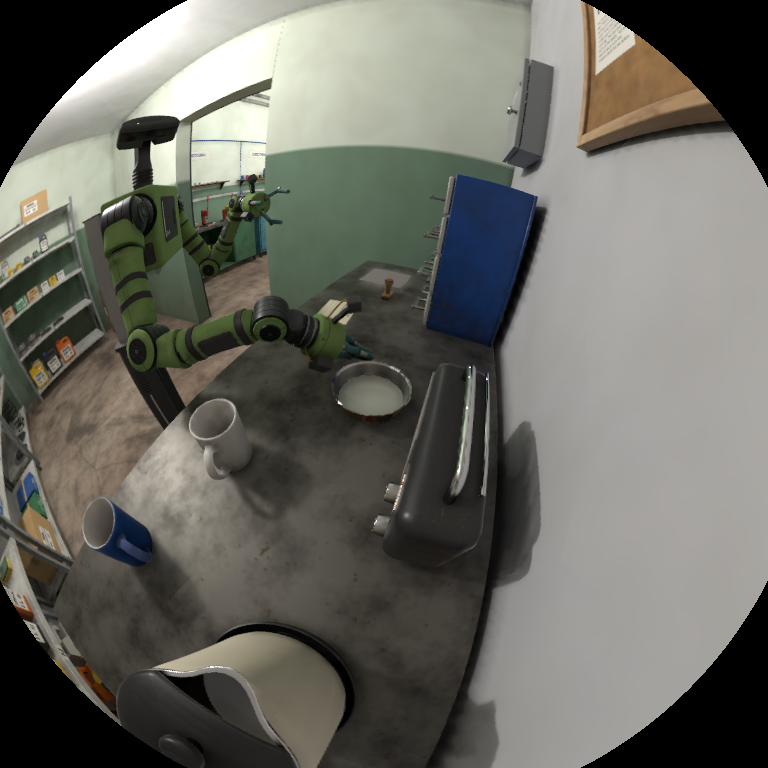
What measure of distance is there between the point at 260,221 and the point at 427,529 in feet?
16.721

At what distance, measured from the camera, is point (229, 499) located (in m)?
0.321

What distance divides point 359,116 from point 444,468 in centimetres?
161.0

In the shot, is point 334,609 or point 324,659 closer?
point 324,659

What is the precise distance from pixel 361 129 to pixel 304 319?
1.309m

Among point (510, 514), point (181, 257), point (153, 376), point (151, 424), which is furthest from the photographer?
point (181, 257)

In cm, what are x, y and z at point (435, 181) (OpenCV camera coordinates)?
(25.8, -101.4, 101.0)

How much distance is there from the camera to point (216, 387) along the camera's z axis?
19.19 inches

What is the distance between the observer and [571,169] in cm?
28.4

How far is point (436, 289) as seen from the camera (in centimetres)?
66.5

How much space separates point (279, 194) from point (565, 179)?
61.96 inches

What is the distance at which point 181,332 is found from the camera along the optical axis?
363 mm

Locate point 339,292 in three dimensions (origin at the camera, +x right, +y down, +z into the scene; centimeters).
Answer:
(-16.2, -33.2, 89.6)

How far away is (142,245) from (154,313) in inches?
6.37

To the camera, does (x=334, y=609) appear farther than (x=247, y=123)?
No

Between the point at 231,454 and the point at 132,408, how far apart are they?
1.973 m

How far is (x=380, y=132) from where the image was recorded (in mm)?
889

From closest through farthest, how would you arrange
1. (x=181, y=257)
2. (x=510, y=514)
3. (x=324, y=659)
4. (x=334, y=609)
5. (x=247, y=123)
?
(x=324, y=659), (x=334, y=609), (x=510, y=514), (x=181, y=257), (x=247, y=123)

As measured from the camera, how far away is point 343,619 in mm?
224

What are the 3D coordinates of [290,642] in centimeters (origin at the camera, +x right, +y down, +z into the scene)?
(-9.7, 26.7, 16.1)

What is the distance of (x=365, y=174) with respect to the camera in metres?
1.069

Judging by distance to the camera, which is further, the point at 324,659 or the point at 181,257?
the point at 181,257

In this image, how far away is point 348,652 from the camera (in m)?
0.190
